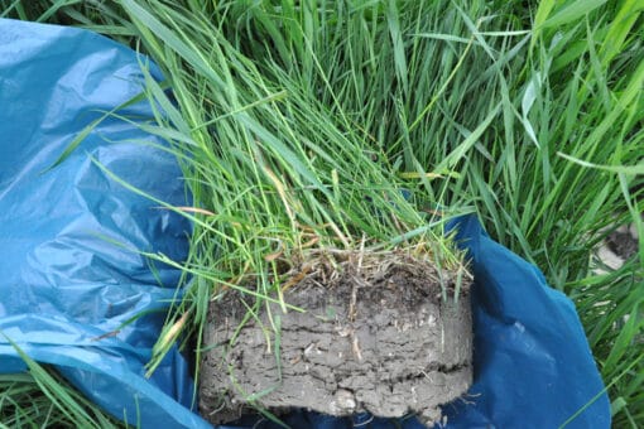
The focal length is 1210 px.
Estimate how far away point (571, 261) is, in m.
1.013
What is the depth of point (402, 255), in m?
0.897
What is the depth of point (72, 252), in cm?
95.2
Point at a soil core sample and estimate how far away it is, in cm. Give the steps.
Position in the image: (344, 342)
Edges: (202, 365), (470, 322)
Size in pixels = √((470 - 202)² + (365 - 322)²) = 271 px
Actual size ≈ 20.0 cm
Depth = focal length × actual size / size in pixels = 1210 × 20.0 / 271 = 89.3 cm
